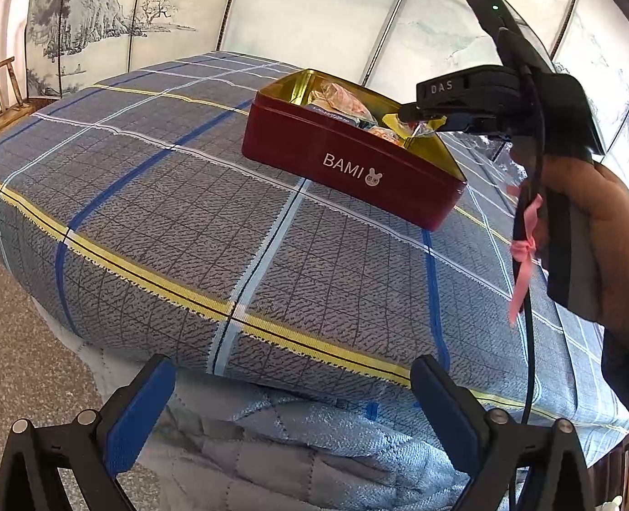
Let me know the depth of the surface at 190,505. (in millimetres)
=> roughly 103mm
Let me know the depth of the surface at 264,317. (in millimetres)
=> roughly 116mm
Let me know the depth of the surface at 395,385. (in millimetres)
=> roughly 119mm
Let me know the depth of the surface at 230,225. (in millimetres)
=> roughly 148mm
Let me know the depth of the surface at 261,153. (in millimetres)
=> roughly 198mm
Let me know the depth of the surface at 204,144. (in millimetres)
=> roughly 199mm
